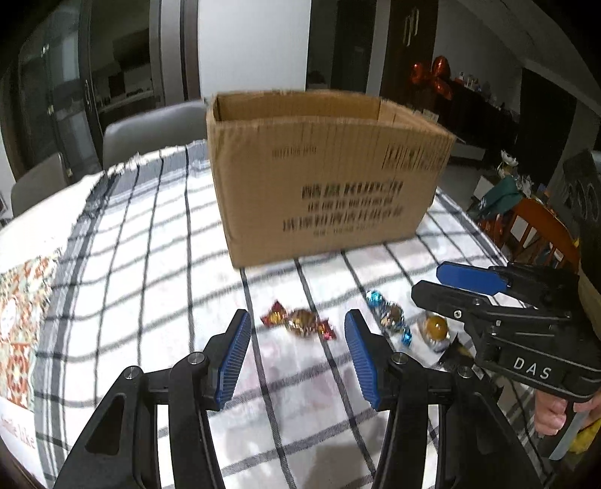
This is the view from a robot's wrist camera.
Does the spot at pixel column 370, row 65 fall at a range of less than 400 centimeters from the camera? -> Yes.
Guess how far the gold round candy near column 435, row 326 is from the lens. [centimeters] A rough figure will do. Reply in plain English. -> In camera coordinates, the gold round candy near column 435, row 326 has a depth of 19 centimeters.
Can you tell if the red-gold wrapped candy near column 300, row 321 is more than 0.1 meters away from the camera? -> Yes.
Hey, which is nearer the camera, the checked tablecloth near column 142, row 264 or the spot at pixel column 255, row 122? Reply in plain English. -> Of the checked tablecloth near column 142, row 264 and the spot at pixel column 255, row 122, the camera is closer to the spot at pixel column 255, row 122.
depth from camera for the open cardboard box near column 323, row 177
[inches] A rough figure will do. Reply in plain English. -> From the lens, the open cardboard box near column 323, row 177 is about 7 inches away.
